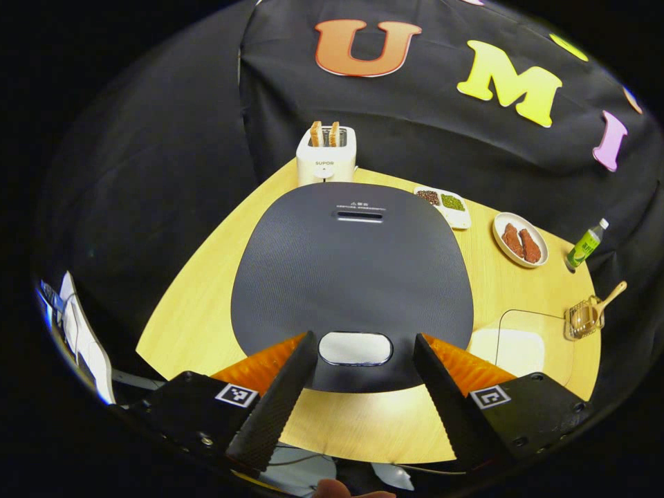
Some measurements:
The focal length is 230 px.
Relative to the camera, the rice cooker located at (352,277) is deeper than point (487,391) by 126 mm.
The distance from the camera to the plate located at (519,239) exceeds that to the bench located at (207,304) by 96 mm.
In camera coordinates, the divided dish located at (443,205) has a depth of 501 mm.
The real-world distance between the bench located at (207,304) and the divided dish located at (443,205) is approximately 583 mm.
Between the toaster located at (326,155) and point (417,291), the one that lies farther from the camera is the toaster located at (326,155).
